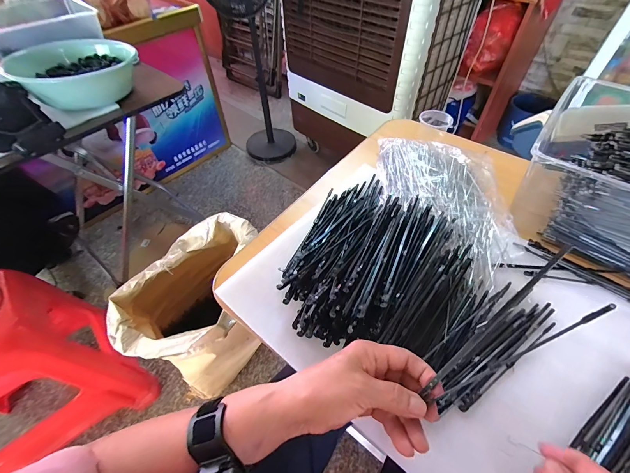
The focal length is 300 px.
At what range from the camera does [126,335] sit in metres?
0.629

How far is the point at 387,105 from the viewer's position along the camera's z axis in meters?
1.158

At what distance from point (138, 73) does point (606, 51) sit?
64.09 inches

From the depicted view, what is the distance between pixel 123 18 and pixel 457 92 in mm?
1465

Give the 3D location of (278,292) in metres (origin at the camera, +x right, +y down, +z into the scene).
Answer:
(-0.050, 0.077, 0.409)

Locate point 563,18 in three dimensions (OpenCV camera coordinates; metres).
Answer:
(1.260, -1.104, 1.503)

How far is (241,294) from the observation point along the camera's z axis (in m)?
0.414

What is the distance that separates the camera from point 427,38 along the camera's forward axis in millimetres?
964

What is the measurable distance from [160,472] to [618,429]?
453 mm

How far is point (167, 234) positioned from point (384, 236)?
1.304 metres

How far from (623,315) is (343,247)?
371mm

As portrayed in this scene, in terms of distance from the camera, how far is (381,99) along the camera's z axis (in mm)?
1166

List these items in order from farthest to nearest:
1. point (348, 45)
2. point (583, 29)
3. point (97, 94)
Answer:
point (583, 29)
point (348, 45)
point (97, 94)

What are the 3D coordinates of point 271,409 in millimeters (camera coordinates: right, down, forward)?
(-37, 145, 249)

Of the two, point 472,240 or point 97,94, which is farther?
point 97,94

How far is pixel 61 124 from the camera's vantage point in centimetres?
71.4

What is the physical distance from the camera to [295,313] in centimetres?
38.9

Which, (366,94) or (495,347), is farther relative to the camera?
(366,94)

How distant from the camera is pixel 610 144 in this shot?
458 mm

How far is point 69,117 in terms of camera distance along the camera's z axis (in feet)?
2.418

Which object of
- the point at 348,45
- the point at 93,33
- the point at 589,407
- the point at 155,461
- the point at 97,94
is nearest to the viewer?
the point at 155,461

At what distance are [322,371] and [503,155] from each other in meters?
0.608

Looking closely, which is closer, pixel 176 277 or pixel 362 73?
pixel 176 277
